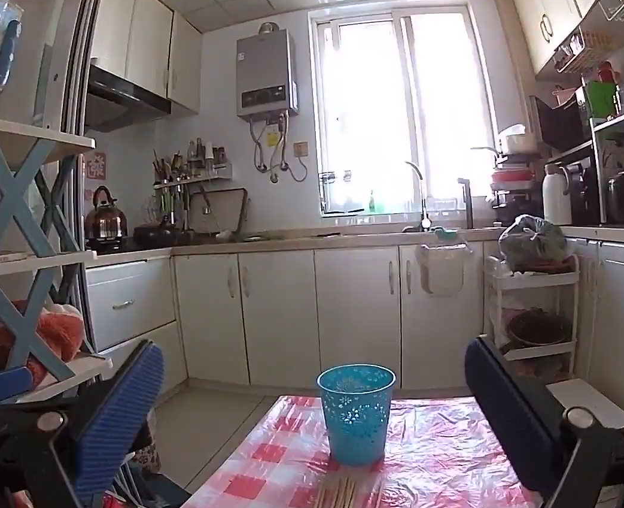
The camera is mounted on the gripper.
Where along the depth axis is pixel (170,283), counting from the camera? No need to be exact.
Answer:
Pixel (170,283) sits about 6 ft away.
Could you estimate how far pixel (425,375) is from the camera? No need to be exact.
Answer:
5 ft.
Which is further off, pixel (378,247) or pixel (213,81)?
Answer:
That would be pixel (213,81).
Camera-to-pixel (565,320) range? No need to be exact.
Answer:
4 ft or so.
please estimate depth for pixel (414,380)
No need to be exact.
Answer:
Around 5 ft.
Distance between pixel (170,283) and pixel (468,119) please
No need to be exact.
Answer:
It's about 6 ft.
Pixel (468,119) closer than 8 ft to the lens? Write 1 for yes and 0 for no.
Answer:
1
